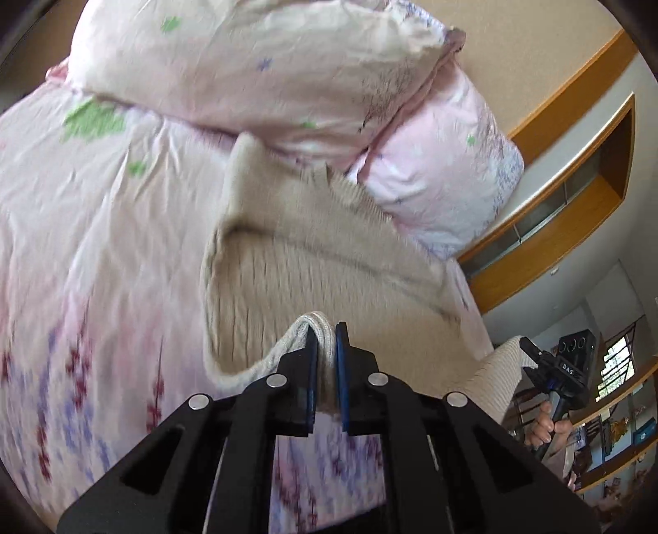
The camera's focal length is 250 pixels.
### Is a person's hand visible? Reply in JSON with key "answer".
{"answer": "yes"}

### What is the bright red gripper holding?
The gripper is black; it holds a knit garment.

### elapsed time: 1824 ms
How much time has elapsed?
The elapsed time is 1824 ms.

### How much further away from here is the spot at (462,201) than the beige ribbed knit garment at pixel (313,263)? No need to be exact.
The spot at (462,201) sits 19 cm further back.

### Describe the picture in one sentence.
A black gripper holds the edge of a beige knit garment lying on a bed with pink floral bedding and pillows, while a hand holds another black device at the right.

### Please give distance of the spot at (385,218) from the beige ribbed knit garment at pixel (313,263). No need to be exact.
They're about 27 cm apart.

